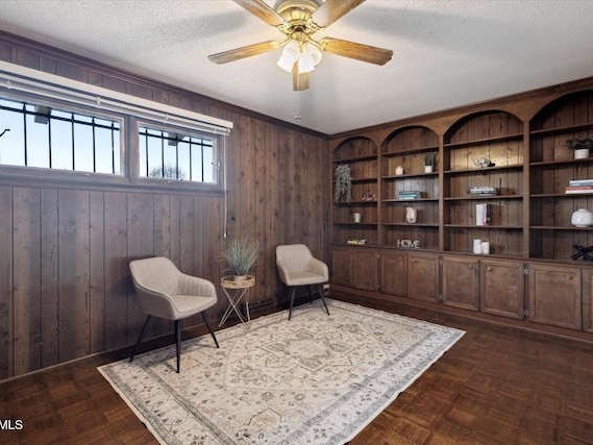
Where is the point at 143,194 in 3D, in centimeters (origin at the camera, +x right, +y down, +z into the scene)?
(-147, -27, 301)

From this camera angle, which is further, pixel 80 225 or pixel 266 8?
pixel 80 225

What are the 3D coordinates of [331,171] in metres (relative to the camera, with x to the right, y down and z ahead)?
(0.59, -0.84, 5.12)

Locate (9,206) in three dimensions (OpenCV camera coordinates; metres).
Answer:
(-2.11, -0.12, 2.32)

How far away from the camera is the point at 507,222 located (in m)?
3.70

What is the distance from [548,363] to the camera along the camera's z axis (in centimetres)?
252

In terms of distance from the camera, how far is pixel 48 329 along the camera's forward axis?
248cm

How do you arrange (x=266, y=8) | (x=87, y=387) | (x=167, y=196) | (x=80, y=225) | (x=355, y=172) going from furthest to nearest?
(x=355, y=172) > (x=167, y=196) > (x=80, y=225) > (x=87, y=387) > (x=266, y=8)

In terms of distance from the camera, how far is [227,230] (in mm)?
3679

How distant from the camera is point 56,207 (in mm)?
2517

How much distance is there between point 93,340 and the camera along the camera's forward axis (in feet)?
8.85

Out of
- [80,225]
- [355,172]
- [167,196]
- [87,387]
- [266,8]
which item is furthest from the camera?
[355,172]

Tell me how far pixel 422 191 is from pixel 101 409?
420cm

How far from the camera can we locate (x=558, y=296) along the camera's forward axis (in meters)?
3.08

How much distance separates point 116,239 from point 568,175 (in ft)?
15.2

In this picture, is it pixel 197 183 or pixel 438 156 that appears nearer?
pixel 197 183

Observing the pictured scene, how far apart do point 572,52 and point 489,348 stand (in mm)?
2567

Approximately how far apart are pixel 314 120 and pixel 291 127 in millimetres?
350

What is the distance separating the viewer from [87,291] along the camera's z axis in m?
2.66

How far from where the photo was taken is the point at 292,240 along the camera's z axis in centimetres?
448

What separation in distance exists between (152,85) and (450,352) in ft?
12.2

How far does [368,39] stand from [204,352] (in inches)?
113

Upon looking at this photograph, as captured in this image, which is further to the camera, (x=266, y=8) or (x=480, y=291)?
(x=480, y=291)
